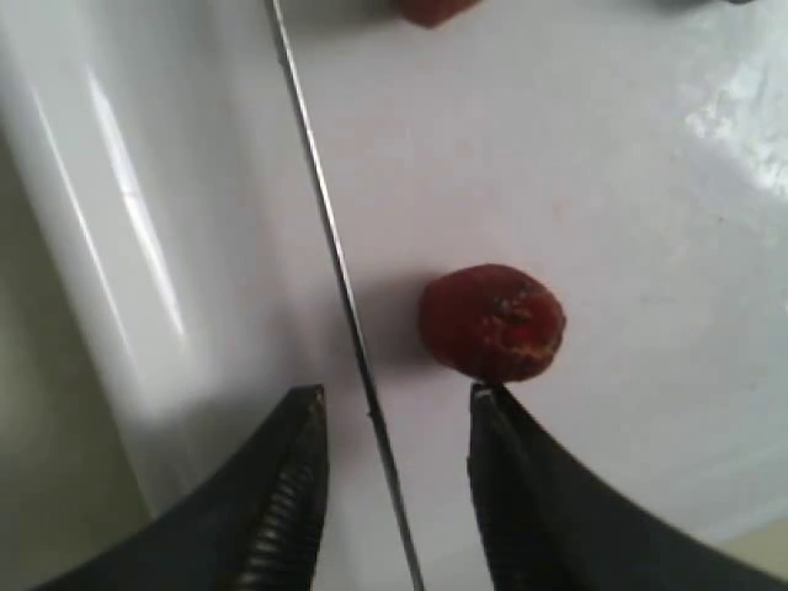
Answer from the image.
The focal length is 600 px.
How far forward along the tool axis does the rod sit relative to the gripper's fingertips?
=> 1.5 cm.
